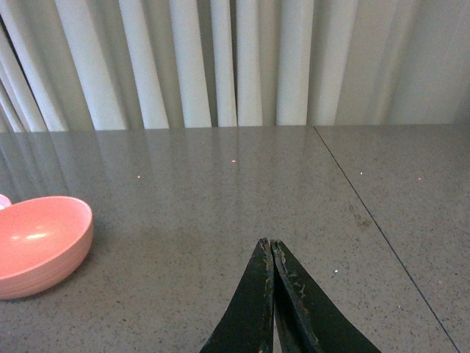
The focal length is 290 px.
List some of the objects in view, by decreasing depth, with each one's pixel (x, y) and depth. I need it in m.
white curtain: [65, 65]; 0.686 m
pink bowl: [5, 202]; 0.415 m
pink bowl: [42, 240]; 0.363 m

